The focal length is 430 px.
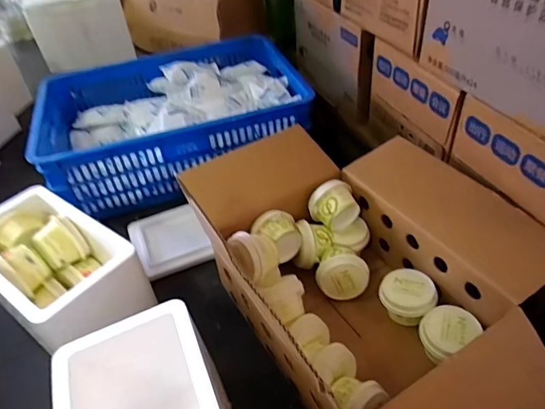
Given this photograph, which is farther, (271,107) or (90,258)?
(271,107)

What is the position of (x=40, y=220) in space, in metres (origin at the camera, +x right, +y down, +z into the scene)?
(-0.400, 0.028, 0.742)

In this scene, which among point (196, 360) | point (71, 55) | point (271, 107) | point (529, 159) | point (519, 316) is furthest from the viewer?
point (71, 55)

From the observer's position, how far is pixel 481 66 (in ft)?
2.145

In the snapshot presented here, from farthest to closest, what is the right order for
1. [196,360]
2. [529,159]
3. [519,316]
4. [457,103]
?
[457,103] > [529,159] > [519,316] > [196,360]

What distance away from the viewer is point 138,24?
1.410 meters

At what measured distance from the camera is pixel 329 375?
0.566 m

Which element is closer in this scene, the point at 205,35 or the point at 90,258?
the point at 90,258

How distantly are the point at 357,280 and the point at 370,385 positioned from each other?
185 mm

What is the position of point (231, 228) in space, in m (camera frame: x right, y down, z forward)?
(-0.072, 0.043, 0.750)

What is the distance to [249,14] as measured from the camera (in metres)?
1.287

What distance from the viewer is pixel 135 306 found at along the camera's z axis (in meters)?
0.631

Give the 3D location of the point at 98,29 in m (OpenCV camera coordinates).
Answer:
(-0.596, -0.599, 1.476)

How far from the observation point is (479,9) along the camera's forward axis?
0.623 m

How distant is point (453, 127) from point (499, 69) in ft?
0.468

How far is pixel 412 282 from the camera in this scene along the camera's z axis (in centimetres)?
68.4

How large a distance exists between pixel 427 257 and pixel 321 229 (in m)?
0.184

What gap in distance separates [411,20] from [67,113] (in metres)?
0.862

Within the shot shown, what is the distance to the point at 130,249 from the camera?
636mm

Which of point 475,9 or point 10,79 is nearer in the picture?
point 475,9

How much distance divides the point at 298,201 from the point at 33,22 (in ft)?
4.057

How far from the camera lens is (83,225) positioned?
689 millimetres

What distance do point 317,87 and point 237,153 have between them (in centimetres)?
57.9
